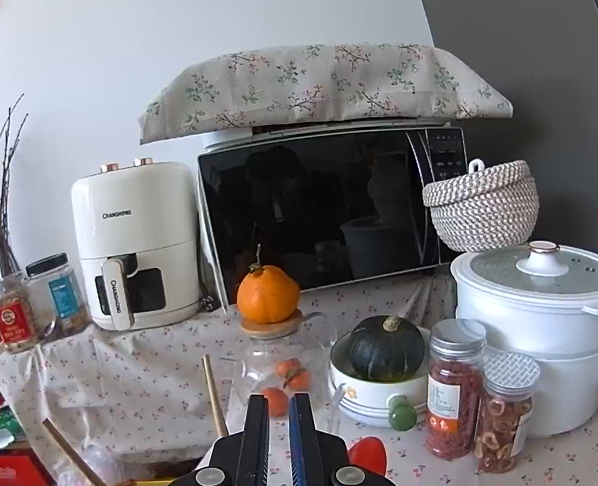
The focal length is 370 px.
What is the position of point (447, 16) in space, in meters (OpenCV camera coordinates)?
(0.372, -0.590, 0.746)

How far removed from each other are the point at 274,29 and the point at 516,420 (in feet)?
2.99

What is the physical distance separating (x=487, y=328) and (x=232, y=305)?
1.230 ft

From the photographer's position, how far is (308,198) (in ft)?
1.83

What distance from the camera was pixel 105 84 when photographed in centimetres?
74.9

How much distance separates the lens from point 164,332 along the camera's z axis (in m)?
0.59

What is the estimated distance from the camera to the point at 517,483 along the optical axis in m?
0.26

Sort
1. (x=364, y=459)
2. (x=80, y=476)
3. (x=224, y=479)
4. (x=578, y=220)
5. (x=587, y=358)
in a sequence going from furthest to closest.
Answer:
(x=578, y=220)
(x=80, y=476)
(x=587, y=358)
(x=364, y=459)
(x=224, y=479)

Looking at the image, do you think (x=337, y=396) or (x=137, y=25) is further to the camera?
(x=137, y=25)

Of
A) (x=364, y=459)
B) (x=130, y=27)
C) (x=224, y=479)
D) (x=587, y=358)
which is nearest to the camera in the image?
(x=224, y=479)

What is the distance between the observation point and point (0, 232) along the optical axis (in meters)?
0.68

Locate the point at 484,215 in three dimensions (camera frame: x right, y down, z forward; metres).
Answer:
(0.228, -0.043, 0.415)

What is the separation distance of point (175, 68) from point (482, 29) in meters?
0.70

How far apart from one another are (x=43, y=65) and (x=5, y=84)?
131 millimetres

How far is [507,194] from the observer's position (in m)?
0.41

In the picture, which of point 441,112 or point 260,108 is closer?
point 260,108

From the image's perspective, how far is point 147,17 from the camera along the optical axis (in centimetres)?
74.1

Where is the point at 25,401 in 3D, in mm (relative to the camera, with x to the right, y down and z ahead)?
(-556, 292, 536)

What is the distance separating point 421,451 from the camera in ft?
1.13

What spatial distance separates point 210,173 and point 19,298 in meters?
0.44

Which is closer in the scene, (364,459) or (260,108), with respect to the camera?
(364,459)

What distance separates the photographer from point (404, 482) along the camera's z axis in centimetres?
30.4

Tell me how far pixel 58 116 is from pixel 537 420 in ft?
3.56
